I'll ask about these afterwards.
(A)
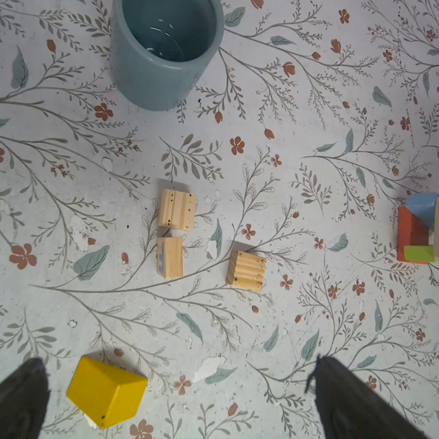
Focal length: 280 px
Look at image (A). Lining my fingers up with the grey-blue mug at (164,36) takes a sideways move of 0.6 inches to the left.
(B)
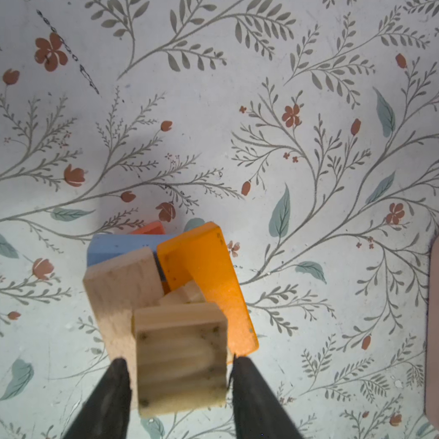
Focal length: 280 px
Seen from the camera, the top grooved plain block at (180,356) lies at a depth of 3.5 inches.
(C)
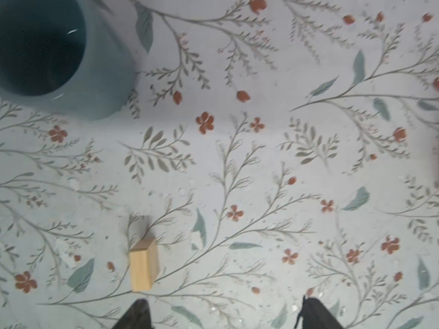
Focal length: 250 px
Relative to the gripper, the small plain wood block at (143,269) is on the left.
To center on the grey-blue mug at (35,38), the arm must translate left.
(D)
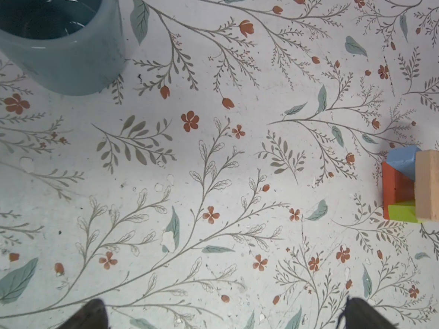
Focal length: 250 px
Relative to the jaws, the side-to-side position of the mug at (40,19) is 5.4 inches to the left.
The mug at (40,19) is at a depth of 7.3 inches.
